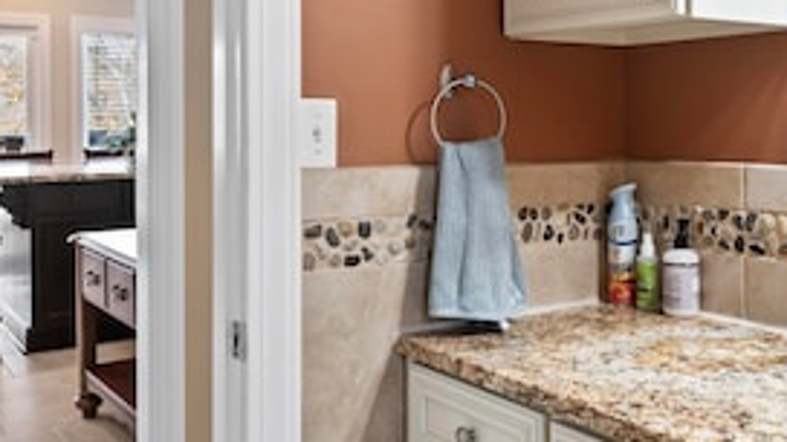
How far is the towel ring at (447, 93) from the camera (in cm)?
175.5
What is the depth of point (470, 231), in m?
1.663
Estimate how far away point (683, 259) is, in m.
1.778
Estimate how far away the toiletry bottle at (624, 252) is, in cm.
187.7
